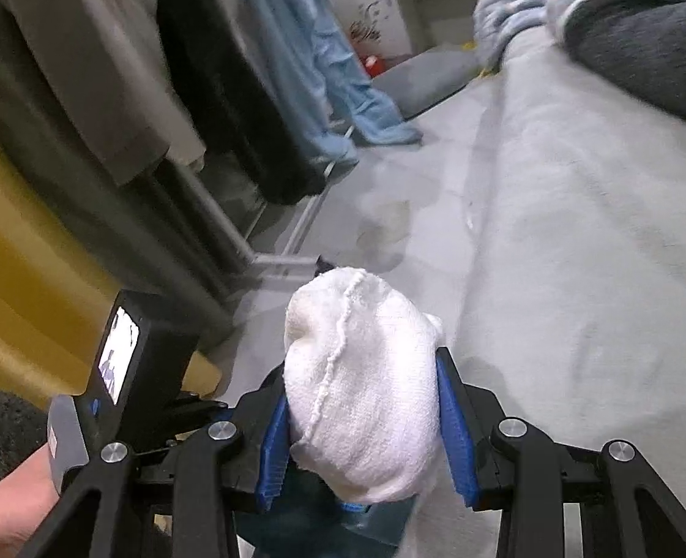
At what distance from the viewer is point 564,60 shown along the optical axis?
13.40 inches

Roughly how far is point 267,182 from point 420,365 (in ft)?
1.765

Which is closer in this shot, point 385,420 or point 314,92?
point 385,420

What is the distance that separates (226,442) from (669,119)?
39.5cm

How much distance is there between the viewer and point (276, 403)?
0.091 m

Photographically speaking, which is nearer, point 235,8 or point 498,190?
point 498,190

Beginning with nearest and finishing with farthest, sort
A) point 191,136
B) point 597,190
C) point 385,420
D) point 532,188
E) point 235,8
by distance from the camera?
point 385,420, point 597,190, point 532,188, point 191,136, point 235,8

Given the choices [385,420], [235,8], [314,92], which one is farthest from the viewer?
[314,92]

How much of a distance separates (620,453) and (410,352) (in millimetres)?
66

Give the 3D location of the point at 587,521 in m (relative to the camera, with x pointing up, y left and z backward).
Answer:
(-0.055, -0.052, -0.057)

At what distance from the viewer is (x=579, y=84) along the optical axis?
0.995 ft

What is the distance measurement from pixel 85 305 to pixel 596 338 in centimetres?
68.3

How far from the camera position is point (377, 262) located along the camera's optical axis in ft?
2.831

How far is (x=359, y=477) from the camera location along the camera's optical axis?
0.308 feet

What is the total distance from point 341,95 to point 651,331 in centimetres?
117.8

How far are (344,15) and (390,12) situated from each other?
0.201 metres

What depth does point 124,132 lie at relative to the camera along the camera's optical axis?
39.9 centimetres

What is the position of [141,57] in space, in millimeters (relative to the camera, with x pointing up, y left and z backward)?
(302, 289, -403)

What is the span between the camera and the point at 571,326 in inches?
6.93

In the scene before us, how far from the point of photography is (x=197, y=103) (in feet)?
1.640

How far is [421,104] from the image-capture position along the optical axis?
1.184 meters

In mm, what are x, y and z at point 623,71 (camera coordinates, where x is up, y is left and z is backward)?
(201, -274, -250)

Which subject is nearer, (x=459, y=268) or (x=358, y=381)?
(x=358, y=381)
